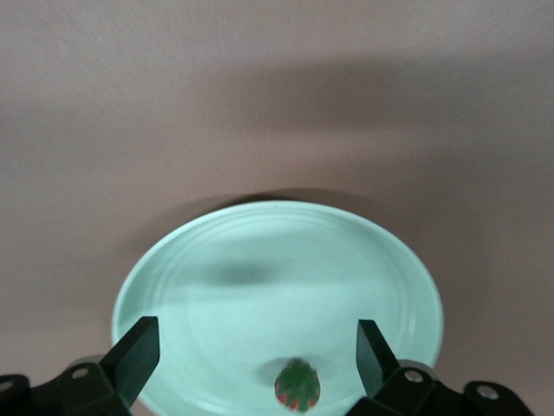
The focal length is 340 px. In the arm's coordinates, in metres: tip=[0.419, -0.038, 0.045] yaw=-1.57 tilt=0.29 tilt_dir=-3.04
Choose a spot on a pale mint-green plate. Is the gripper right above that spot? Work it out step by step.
Pale mint-green plate: at (258, 285)
Going straight down, the gripper lands at: (260, 280)
Gap right in the image ≈ -0.002 m
Gap up in the image ≈ -0.003 m
Image right, in the arm's axes = (cos(yaw), sin(yaw)) = (cos(-1.57), sin(-1.57)) = (0.001, -1.000)
Image up, in the arm's axes = (-sin(yaw), cos(yaw)) = (1.000, 0.001)
Move = gap right · image right + gap up · image up = -0.002 · (0.001, -1.000) + (-0.003) · (1.000, 0.001) = (-0.003, 0.002) m
Target = tip + move = (0.419, -0.038) + (-0.003, 0.002) = (0.416, -0.036) m
Length of the move = √((-0.003)² + 0.002²) = 0.004 m
Lined up (within 0.02 m)? 0.004 < 0.02, so yes
